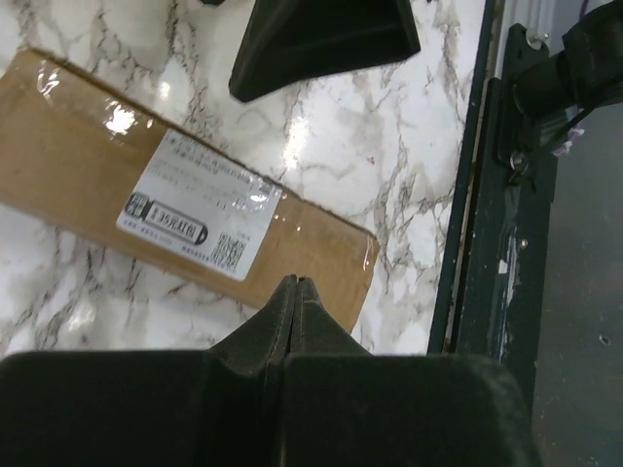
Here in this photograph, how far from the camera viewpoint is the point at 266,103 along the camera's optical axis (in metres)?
0.325

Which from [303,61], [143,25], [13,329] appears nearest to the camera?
[303,61]

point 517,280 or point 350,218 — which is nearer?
point 350,218

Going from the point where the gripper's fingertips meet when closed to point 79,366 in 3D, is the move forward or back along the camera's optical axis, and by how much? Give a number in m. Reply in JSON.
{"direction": "back", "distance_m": 0.116}

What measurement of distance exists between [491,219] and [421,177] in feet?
0.357

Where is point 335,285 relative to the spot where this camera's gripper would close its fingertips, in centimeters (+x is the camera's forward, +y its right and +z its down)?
(10.5, 2.0, 1.3)

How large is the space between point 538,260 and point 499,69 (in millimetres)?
241

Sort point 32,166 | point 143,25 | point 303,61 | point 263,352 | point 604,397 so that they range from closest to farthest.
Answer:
point 263,352 < point 303,61 < point 32,166 < point 143,25 < point 604,397

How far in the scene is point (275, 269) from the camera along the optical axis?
23.5cm

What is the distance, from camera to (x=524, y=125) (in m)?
0.461

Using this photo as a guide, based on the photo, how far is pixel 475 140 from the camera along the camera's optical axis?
44.0cm

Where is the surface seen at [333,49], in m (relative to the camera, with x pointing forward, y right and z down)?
(0.149, 0.008, -0.074)

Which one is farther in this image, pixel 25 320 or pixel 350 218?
pixel 350 218

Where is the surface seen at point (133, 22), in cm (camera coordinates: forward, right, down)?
(28.4, -13.6, -16.2)

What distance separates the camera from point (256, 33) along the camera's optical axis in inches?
5.19

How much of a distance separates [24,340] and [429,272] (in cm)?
33.4

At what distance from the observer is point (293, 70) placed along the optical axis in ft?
0.518

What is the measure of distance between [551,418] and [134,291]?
47.0 cm

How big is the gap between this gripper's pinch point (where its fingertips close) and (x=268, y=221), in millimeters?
91

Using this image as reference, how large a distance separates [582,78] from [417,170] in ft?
0.622

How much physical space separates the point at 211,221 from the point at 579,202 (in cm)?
51.4

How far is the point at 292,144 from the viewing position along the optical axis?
0.332 meters

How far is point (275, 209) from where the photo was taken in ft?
0.774

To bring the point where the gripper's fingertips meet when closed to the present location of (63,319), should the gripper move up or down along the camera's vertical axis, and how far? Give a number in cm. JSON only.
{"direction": "down", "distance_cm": 3.4}

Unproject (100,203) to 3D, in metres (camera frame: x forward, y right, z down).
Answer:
(0.194, -0.109, -0.018)

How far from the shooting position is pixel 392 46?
0.475ft

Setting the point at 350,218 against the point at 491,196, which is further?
the point at 491,196
